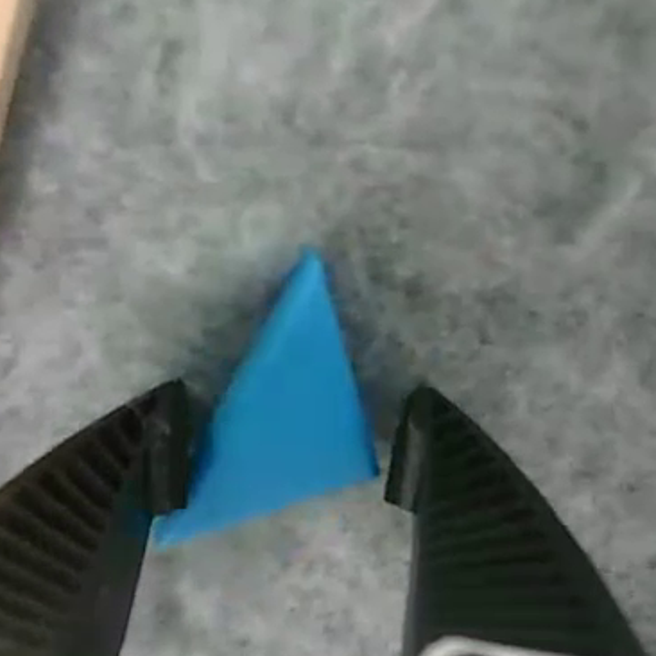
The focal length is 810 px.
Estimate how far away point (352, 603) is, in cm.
13.0
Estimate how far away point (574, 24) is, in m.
0.101
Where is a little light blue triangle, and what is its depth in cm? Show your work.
Position in the image: (285, 368)
Opposite edges: (224, 392), (374, 476)
Apparent span = √((374 - 224)² + (476 - 392)²) = 172 px
Actual span ≈ 2.4 cm
Depth = focal length · actual span / apparent span = 810 · 2.4 / 172 = 11.3 cm
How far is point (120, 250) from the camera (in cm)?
11.0
